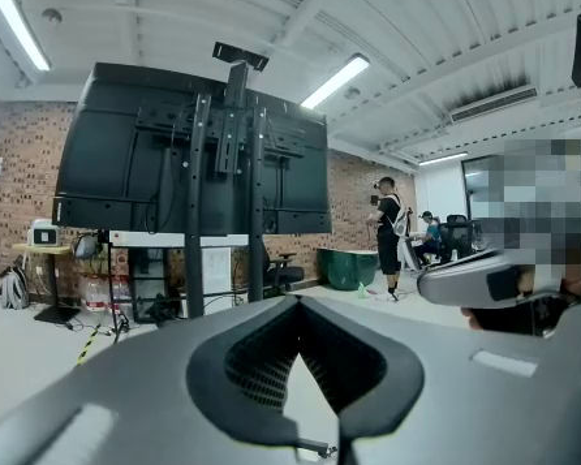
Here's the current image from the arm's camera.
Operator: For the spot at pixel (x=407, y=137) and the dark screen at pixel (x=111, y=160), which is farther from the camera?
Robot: spot at pixel (x=407, y=137)
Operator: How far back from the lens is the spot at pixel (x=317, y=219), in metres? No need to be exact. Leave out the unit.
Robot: 0.9
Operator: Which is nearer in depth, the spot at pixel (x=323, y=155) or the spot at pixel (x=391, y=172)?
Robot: spot at pixel (x=323, y=155)
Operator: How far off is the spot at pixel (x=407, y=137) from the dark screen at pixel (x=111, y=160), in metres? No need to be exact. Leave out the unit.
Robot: 4.6
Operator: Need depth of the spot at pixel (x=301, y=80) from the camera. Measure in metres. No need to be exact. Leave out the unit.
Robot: 1.9
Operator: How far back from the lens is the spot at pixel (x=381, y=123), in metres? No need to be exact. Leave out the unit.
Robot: 3.0
